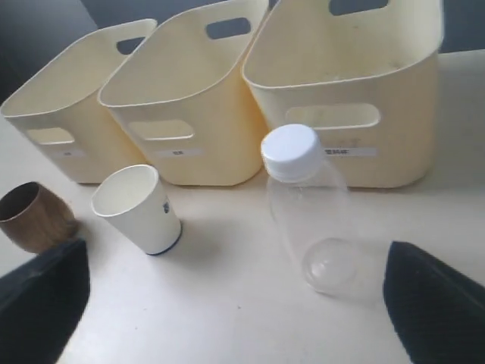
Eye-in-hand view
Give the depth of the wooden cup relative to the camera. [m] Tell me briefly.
Relative to the camera, the wooden cup sits at a depth of 0.445m.
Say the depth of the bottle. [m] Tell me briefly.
Looking through the camera, the bottle is about 0.253m away.
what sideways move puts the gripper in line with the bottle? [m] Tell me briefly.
The TCP must translate sideways to align with the bottle, by 0.047m to the right.
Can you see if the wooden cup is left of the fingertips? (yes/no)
yes
